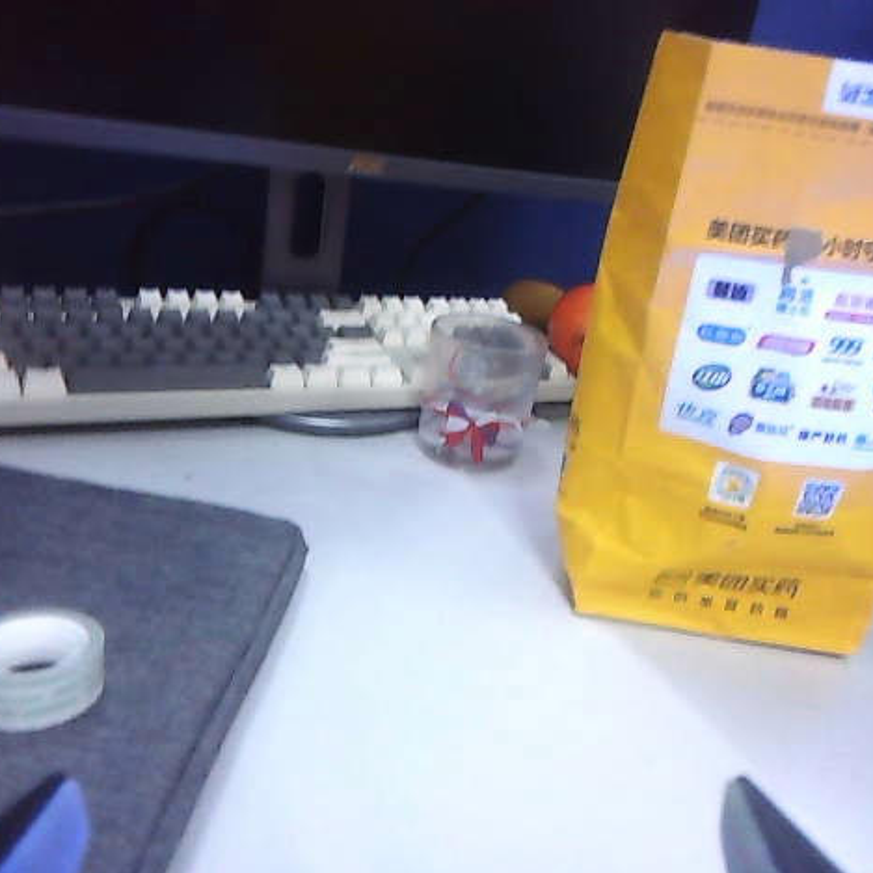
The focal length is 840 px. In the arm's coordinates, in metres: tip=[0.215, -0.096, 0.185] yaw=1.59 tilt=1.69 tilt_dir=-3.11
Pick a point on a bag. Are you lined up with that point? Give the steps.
Bag: pixel (825, 224)
Spot straight below the gripper: below the image
Offset right in the image ≈ 0.142 m
Offset up in the image ≈ 0.275 m
Image right, in the arm's axes = (cos(yaw), sin(yaw)) = (cos(1.59), sin(1.59)) = (-0.019, 1.000)
Image up, in the arm's axes = (-sin(yaw), cos(yaw)) = (-1.000, -0.019)
Move = offset right · image right + offset up · image up = 0.142 · (-0.019, 1.000) + 0.275 · (-1.000, -0.019) = (-0.278, 0.137) m
Goal = tip + move = (0.215, -0.096) + (-0.278, 0.137) = (-0.063, 0.041) m
Distance to move = √((-0.278)² + 0.137²) = 0.310 m
Lined up (within 0.02 m)? 0.310 ≥ 0.02, so no
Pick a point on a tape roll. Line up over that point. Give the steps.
Tape roll: pixel (26, 665)
Spot straight below the gripper: below the image
Offset right in the image ≈ -0.137 m
Offset up in the image ≈ 0.174 m
Image right, in the arm's axes = (cos(yaw), sin(yaw)) = (cos(1.59), sin(1.59)) = (-0.019, 1.000)
Image up, in the arm's axes = (-sin(yaw), cos(yaw)) = (-1.000, -0.019)
Move = offset right · image right + offset up · image up = -0.137 · (-0.019, 1.000) + 0.174 · (-1.000, -0.019) = (-0.171, -0.140) m
Goal = tip + move = (0.215, -0.096) + (-0.171, -0.140) = (0.044, -0.236) m
Distance to move = √((-0.171)² + (-0.140)²) = 0.221 m
Lined up before moving (within 0.02 m)? 0.221 ≥ 0.02, so no
